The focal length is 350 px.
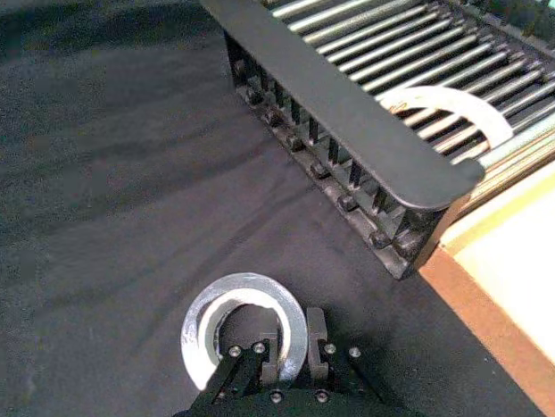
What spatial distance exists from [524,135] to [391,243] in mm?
83

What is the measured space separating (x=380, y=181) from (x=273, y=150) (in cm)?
14.3

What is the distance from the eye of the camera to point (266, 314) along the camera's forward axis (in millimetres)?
194

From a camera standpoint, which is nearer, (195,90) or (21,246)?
(21,246)

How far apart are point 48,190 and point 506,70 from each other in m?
0.373

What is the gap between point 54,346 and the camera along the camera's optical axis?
0.200m

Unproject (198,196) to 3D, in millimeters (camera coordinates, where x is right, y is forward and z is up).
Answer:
(-56, 251, 8)

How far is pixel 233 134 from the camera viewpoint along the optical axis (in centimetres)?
28.4

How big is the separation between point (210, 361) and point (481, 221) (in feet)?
0.511

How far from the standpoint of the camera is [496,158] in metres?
0.151

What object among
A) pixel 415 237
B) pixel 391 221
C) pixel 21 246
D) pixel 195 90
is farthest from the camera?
pixel 195 90

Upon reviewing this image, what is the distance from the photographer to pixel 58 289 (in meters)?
0.220

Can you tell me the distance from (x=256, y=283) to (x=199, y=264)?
5.0 cm

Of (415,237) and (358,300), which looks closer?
(415,237)

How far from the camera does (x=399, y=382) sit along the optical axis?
173mm

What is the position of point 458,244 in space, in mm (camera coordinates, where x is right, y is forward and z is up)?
(98, 188, -19)

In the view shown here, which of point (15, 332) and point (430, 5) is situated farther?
point (430, 5)

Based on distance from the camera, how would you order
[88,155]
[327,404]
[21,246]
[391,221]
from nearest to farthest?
[327,404], [391,221], [21,246], [88,155]

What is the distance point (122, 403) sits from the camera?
7.07 inches

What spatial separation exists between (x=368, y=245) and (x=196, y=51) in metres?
0.269

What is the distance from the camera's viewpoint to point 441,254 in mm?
179

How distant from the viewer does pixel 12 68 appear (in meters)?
0.369

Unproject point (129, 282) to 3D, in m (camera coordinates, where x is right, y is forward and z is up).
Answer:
(-0.092, 0.218, -0.046)
